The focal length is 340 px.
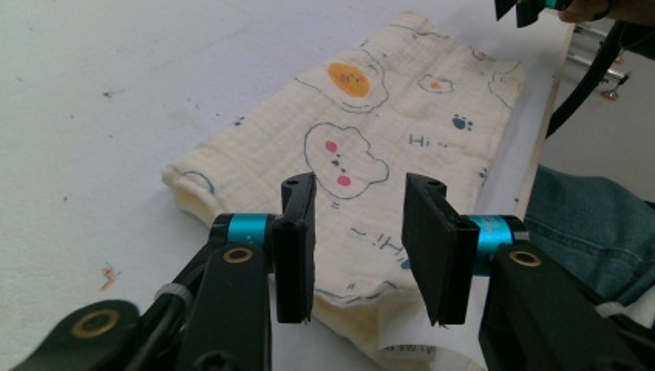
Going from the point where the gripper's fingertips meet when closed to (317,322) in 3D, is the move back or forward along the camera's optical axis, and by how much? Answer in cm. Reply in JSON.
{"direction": "forward", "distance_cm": 3.0}

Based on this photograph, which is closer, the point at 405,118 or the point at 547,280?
the point at 547,280

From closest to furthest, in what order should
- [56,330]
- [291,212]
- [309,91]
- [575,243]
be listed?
[56,330] → [291,212] → [309,91] → [575,243]

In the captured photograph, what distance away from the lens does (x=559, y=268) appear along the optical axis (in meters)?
0.067

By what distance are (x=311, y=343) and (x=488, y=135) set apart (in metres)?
0.206

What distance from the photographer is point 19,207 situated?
15.9 centimetres

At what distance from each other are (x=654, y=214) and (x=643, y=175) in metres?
1.167

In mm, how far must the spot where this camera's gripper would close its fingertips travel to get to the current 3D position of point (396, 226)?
78

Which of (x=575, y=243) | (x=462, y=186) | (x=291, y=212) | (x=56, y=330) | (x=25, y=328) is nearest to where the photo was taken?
(x=56, y=330)

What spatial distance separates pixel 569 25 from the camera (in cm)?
47.8

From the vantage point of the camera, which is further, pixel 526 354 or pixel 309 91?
pixel 309 91

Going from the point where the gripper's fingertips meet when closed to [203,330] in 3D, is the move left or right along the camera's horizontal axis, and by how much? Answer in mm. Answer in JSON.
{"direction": "left", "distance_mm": 29}

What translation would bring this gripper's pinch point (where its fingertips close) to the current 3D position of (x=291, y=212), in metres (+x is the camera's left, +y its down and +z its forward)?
(0.019, 0.000, -0.035)

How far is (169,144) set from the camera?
0.661 ft

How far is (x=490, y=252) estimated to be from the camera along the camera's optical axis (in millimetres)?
77

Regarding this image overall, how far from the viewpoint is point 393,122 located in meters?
0.250

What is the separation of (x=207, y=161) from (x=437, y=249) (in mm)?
135

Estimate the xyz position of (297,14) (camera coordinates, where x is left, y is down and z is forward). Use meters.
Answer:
(0.030, -0.181, 0.354)

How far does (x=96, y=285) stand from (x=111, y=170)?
0.225ft

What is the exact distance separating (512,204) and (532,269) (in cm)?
16.3

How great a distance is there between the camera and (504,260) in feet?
0.227

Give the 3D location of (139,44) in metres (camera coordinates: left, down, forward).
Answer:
(0.152, -0.115, 0.271)

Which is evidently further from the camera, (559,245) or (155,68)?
(559,245)

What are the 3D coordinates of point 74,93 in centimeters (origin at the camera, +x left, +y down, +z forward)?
(16.6, -6.0, 21.9)

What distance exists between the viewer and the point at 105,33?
27.4 cm

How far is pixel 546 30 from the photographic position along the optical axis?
1.477 feet

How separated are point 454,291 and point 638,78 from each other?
2.328m
